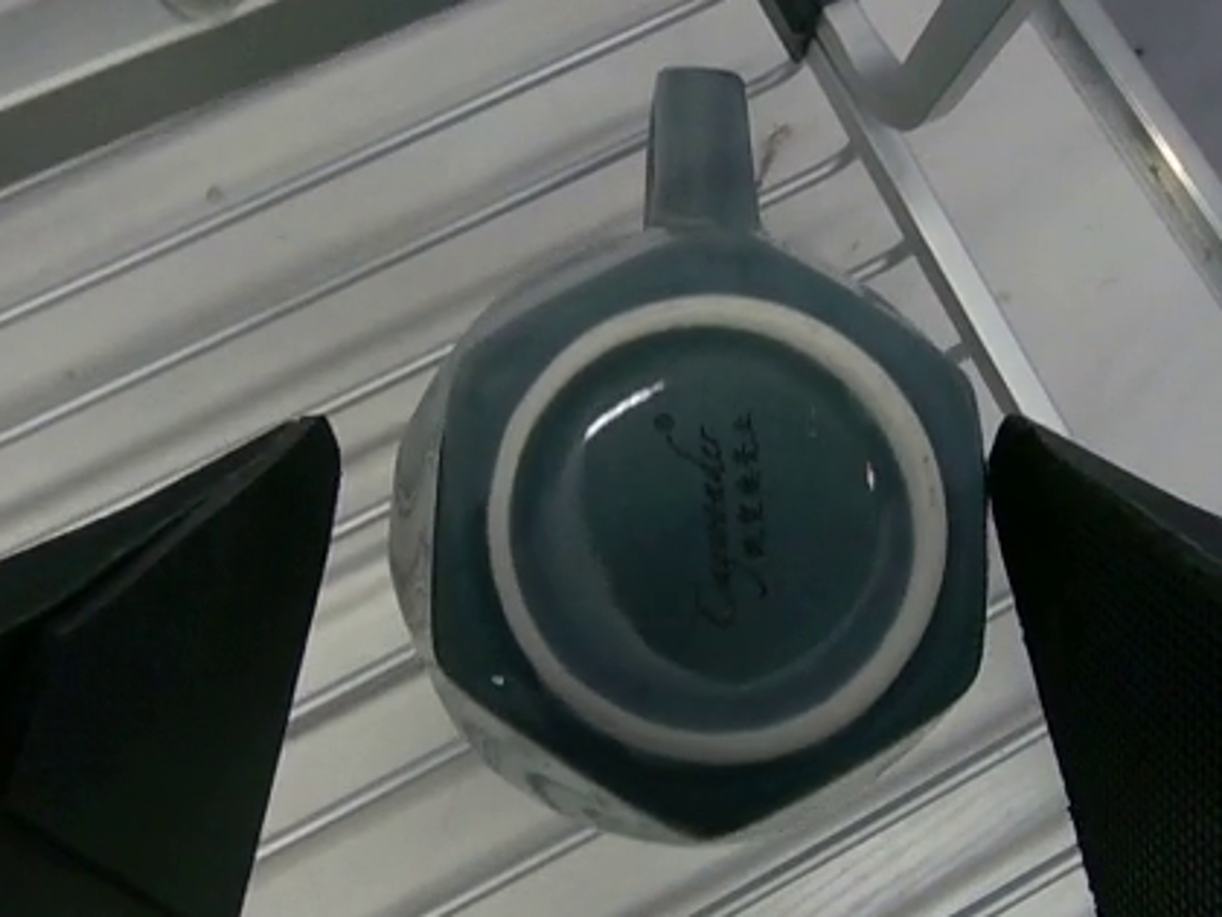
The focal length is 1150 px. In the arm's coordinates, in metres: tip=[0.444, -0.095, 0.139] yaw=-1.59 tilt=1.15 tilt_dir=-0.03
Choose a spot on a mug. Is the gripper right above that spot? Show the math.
Mug: pixel (691, 484)
Where the gripper would land: (655, 429)
Error right in the image ≈ 0.003 m
Error up in the image ≈ -0.010 m
Image right, in the arm's axes = (cos(yaw), sin(yaw)) = (cos(-1.59), sin(-1.59)) = (-0.019, -1.000)
Image up, in the arm's axes = (-sin(yaw), cos(yaw)) = (1.000, -0.019)
Move = error right × image right + error up × image up = 0.003 × (-0.019, -1.000) + (-0.010) × (1.000, -0.019) = (-0.010, -0.003) m
New position = tip + move = (0.444, -0.095) + (-0.010, -0.003) = (0.434, -0.098) m
Length of the move = √((-0.010)² + (-0.003)²) = 0.010 m
Lined up (within 0.02 m)? 0.010 < 0.02, so yes
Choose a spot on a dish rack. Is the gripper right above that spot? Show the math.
Dish rack: pixel (82, 213)
Where the gripper would land: (655, 429)
Error right in the image ≈ -0.141 m
Error up in the image ≈ 0.073 m
Image right, in the arm's axes = (cos(yaw), sin(yaw)) = (cos(-1.59), sin(-1.59)) = (-0.019, -1.000)
Image up, in the arm's axes = (-sin(yaw), cos(yaw)) = (1.000, -0.019)
Move = error right × image right + error up × image up = -0.141 × (-0.019, -1.000) + 0.073 × (1.000, -0.019) = (0.076, 0.140) m
New position = tip + move = (0.444, -0.095) + (0.076, 0.140) = (0.520, 0.045) m
Length of the move = √(0.076² + 0.140²) = 0.159 m
Lined up (within 0.02 m)? 0.159 ≥ 0.02, so no
